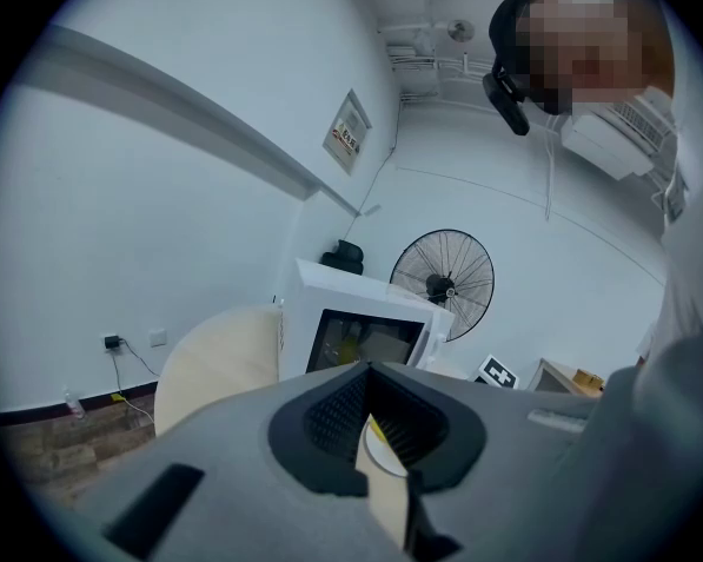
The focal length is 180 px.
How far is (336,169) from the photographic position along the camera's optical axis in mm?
1206

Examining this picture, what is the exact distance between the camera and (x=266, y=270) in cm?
122.4

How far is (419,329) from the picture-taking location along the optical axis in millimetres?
428

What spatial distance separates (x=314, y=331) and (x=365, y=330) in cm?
10.5

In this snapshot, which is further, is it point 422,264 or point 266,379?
point 422,264

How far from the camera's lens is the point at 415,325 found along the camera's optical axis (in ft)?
1.361

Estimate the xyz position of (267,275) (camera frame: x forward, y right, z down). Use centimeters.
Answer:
(124.9, -61.3, -4.2)

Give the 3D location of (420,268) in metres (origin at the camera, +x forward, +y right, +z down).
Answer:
(1.092, 0.447, -0.083)

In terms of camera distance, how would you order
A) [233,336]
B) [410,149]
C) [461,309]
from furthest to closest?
[410,149] → [461,309] → [233,336]

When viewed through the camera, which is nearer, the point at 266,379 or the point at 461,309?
the point at 266,379

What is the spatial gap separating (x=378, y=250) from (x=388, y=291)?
1337mm

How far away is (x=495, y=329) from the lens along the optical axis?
1.322 metres

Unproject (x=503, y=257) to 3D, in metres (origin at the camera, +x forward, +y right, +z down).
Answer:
(1.289, 1.374, -0.211)

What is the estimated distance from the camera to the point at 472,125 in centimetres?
129.3

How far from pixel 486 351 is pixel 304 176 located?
2135 mm

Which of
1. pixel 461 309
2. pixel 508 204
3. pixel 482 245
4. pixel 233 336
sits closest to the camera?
pixel 233 336

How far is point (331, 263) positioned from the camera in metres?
1.530

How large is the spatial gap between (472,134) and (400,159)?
0.857 m

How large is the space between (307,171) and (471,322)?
1.482 metres

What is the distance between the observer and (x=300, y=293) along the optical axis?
298 mm

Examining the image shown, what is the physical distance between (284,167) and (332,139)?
0.408 meters

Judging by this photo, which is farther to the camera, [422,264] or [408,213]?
[408,213]

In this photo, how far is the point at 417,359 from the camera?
0.437 meters
